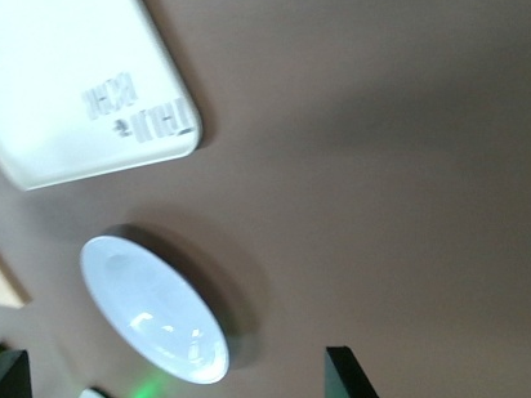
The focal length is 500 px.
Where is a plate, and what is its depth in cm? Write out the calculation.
Pixel: (141, 294)
Opposite edges: (87, 242), (222, 376)
Size in pixels = sqrt((222 - 87)^2 + (376 - 242)^2) = 190 px
Actual size ≈ 21.6 cm
Depth = focal length * actual size / size in pixels = 500 * 21.6 / 190 = 56.8 cm
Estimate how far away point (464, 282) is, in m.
0.341
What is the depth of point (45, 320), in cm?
96.5
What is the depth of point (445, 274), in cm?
34.8
